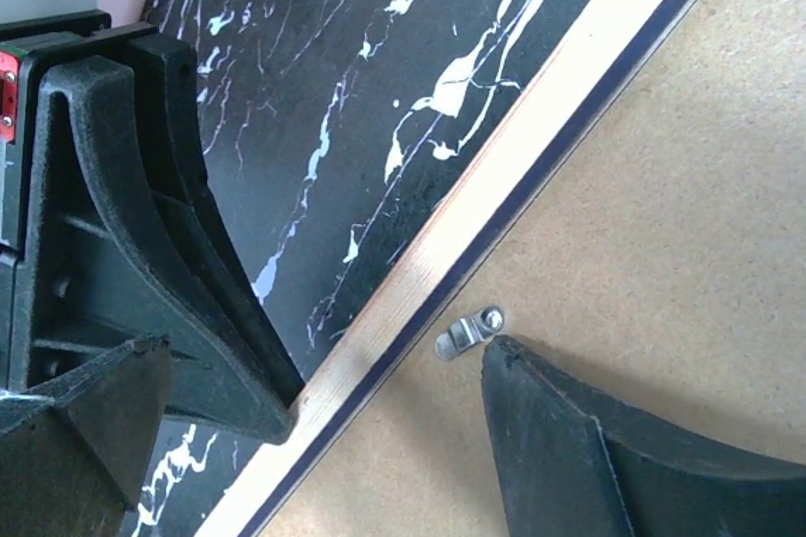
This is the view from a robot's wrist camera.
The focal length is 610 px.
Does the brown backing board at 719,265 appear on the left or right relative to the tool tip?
right
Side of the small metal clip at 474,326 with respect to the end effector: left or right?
right
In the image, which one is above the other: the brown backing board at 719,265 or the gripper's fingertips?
the brown backing board at 719,265
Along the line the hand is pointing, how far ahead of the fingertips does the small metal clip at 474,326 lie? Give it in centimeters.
about 1.0 cm
